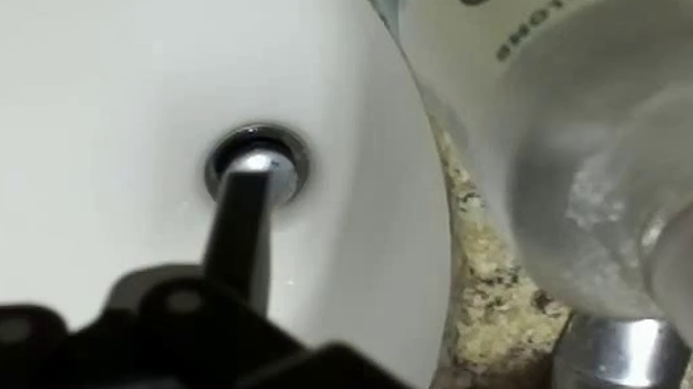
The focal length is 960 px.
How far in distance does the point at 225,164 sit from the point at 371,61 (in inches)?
2.14

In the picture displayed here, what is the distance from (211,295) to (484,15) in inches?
3.36

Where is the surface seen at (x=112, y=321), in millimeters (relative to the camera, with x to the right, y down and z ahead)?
(-29, 15, 121)

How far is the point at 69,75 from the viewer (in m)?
0.265

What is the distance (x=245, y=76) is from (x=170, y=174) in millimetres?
39

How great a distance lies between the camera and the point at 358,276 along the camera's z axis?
12.94 inches

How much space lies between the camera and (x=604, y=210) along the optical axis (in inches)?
5.91

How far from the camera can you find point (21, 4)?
0.820 feet

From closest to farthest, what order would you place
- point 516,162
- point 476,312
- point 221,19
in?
point 516,162 → point 221,19 → point 476,312

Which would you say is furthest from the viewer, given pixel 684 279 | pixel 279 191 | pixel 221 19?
pixel 279 191

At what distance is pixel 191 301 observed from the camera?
0.382 ft

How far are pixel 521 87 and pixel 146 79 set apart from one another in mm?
140

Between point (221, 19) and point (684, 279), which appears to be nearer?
point (684, 279)

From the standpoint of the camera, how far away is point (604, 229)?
0.151 metres

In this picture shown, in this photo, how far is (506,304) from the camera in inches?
13.45

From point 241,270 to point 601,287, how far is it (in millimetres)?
63

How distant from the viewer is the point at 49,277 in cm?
30.2

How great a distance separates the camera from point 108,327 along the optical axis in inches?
4.71

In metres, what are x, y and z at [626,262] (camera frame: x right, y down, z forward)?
(0.044, 0.010, 0.152)

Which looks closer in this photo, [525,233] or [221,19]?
[525,233]

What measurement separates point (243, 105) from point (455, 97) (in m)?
0.111

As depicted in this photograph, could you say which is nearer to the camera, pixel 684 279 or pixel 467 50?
pixel 684 279

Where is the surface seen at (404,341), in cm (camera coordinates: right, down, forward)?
(2.0, 5.1, 34.7)
